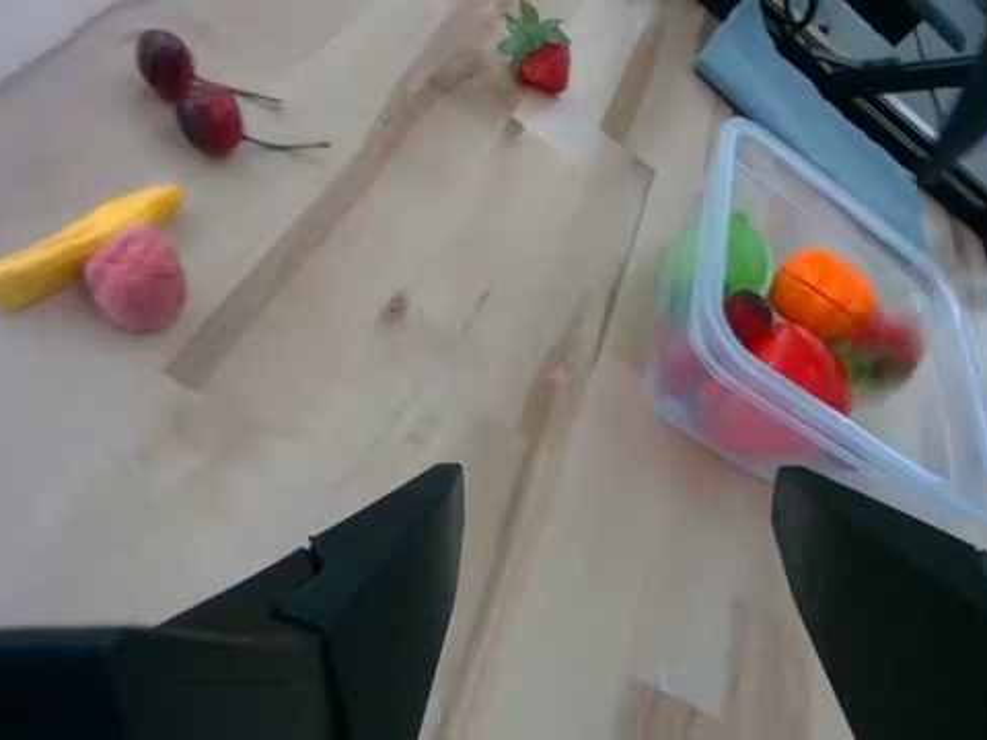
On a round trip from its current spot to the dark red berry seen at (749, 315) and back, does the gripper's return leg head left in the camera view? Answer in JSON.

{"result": "yes"}

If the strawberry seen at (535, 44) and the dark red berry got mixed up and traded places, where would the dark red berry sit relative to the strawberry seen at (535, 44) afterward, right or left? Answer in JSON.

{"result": "left"}

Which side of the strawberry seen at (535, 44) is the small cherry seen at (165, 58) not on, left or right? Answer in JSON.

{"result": "right"}

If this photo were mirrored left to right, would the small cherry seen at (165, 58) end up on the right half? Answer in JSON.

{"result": "yes"}

